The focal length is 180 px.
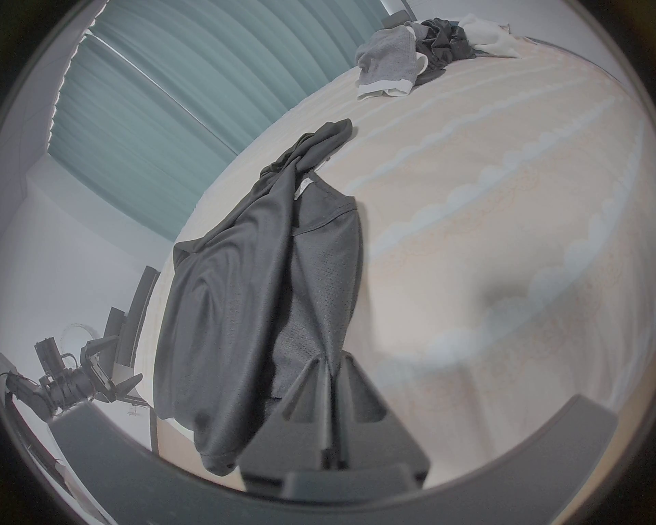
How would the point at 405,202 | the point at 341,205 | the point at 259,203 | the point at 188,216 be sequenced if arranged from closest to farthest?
the point at 405,202
the point at 341,205
the point at 259,203
the point at 188,216

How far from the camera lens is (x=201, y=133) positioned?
43.52 inches

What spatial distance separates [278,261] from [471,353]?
0.453 ft

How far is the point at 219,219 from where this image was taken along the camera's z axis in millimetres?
400

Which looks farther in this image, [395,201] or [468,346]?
[395,201]

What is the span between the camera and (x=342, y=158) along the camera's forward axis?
0.20 meters

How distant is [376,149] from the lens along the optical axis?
169 millimetres

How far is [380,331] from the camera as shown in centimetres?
9.0

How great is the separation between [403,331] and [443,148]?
0.498ft

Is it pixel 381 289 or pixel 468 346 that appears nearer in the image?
pixel 468 346

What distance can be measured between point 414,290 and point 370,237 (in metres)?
0.05

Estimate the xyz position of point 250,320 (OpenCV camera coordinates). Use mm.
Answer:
(-59, 44, 126)

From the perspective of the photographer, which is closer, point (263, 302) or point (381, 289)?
point (381, 289)

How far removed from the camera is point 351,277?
4.17 inches

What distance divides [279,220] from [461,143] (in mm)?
184

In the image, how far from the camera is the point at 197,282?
25.8 cm

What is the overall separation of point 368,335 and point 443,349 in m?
0.04

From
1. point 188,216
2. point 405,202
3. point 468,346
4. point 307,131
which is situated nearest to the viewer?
point 468,346

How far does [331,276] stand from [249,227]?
0.17m

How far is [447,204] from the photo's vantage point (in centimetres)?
9.9

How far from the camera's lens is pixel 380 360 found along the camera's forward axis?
0.08 m

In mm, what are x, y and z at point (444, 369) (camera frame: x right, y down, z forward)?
(54, 49, 65)

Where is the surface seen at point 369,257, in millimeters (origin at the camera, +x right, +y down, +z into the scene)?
(28, -4, 115)
